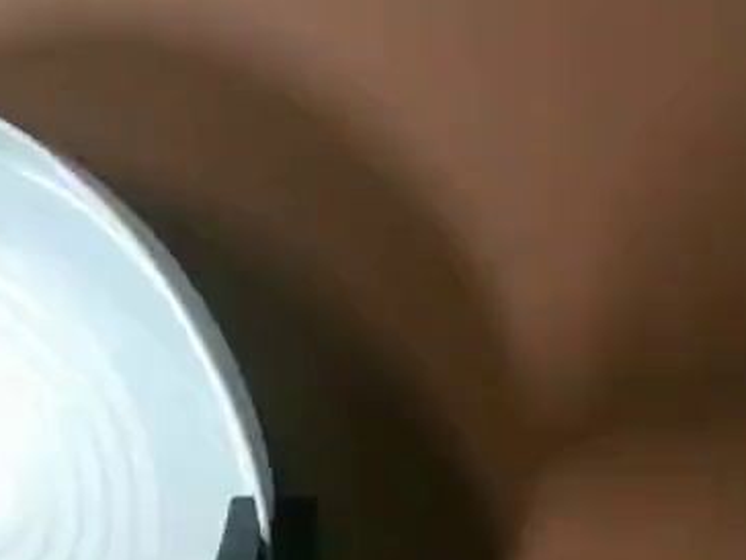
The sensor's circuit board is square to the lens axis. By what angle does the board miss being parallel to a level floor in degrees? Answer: roughly 24 degrees
